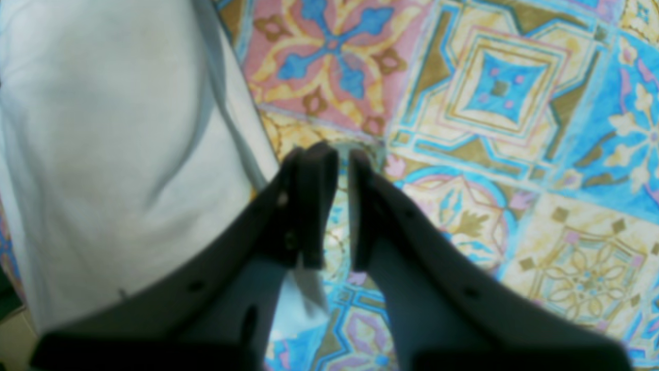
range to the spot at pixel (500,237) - 160 mm.
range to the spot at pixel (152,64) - 151 mm.
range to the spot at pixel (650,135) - 143 mm.
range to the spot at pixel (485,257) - 163 mm.
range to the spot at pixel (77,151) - 157 mm.
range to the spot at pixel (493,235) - 160 mm.
